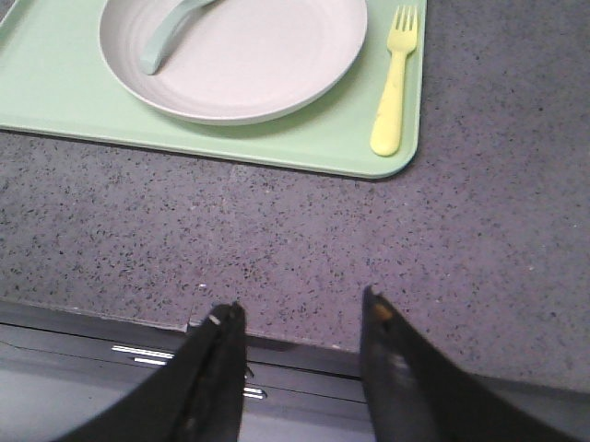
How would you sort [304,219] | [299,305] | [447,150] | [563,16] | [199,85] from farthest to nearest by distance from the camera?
[563,16]
[199,85]
[447,150]
[304,219]
[299,305]

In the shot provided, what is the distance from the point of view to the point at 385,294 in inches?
11.84

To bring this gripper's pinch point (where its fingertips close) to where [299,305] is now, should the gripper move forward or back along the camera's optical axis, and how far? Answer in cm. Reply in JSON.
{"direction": "forward", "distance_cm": 18.2}

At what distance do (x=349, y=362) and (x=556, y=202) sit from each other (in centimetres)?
18.7

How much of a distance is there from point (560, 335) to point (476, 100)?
0.191 m

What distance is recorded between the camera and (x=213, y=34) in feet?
1.358

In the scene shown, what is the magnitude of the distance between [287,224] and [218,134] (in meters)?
0.096

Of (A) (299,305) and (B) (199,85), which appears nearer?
(A) (299,305)

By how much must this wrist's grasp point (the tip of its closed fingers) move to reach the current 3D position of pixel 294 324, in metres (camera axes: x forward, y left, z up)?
(0.177, 0.001, -0.042)

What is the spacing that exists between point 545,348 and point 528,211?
0.315 ft

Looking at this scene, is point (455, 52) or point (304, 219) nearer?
point (304, 219)

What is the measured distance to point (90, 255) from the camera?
0.320m

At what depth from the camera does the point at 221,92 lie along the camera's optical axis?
38.1 centimetres

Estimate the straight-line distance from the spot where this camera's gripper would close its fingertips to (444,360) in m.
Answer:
0.042

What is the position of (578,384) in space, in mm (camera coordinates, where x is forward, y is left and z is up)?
(272, -171, -104)

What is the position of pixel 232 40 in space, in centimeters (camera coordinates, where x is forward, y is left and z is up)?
(41.0, 5.3, 15.3)

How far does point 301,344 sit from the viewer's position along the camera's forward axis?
0.291 meters

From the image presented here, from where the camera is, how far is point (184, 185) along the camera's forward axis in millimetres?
344

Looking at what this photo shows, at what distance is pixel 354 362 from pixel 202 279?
0.385 feet

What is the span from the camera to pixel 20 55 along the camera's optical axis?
16.02 inches

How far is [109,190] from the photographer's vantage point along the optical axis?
344 mm

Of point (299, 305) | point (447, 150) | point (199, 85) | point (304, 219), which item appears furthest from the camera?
point (199, 85)

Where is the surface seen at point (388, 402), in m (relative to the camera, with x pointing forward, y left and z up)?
(0.091, -0.019, -0.038)

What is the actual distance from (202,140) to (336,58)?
5.41 inches

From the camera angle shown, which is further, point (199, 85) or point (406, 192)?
point (199, 85)

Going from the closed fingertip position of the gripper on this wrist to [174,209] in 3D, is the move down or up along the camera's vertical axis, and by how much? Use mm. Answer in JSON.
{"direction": "up", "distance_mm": 33}

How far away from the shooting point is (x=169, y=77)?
0.391 metres
